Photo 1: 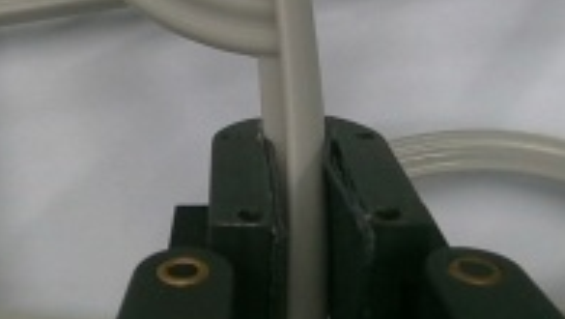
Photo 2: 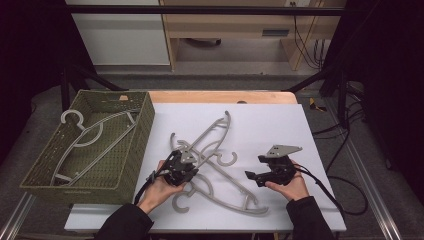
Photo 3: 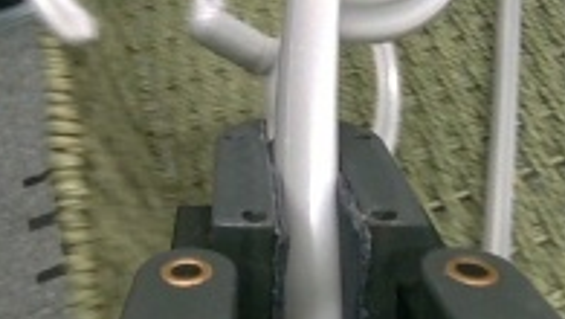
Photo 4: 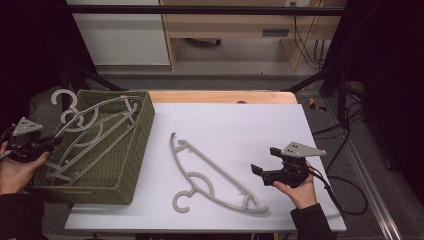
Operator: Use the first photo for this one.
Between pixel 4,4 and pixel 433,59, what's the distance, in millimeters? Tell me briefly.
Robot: The real-world distance between pixel 4,4 and pixel 433,59 is approximately 107 millimetres.
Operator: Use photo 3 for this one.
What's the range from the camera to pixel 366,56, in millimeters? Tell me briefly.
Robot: The estimated depth of pixel 366,56 from the camera is 287 millimetres.
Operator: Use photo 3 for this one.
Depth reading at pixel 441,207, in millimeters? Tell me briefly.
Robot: The camera is separated from pixel 441,207 by 250 millimetres.
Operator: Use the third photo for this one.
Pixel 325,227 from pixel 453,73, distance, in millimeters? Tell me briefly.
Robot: Measured point to point, pixel 325,227 and pixel 453,73 are 204 millimetres apart.
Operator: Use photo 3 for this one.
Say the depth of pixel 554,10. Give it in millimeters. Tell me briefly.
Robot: The range from the camera to pixel 554,10 is 286 millimetres.
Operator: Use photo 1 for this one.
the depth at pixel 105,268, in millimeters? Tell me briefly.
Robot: In camera coordinates, pixel 105,268 has a depth of 140 millimetres.
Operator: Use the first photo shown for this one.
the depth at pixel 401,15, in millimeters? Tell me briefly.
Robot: The camera sees pixel 401,15 at a depth of 162 millimetres.
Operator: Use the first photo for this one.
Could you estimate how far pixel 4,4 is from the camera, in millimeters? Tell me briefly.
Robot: The distance from the camera to pixel 4,4 is 150 millimetres.
